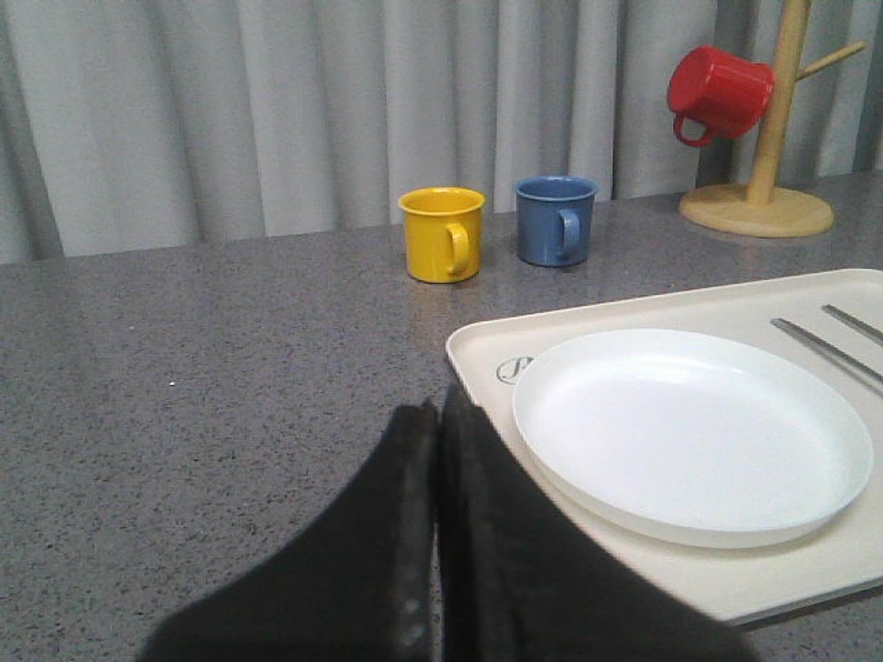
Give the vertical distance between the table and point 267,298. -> Its height is 0.0 cm.
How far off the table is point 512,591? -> Its height is 18.8 cm.
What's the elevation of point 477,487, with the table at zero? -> It's 18.2 cm up.
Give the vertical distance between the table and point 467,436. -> Its height is 17.7 cm.
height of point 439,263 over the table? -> It's 1.9 cm up.
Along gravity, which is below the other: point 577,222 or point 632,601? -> Point 577,222 is lower.
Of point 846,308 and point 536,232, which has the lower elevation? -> It's point 846,308.
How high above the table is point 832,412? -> It's 2.0 cm up.
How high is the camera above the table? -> It's 24.2 cm up.
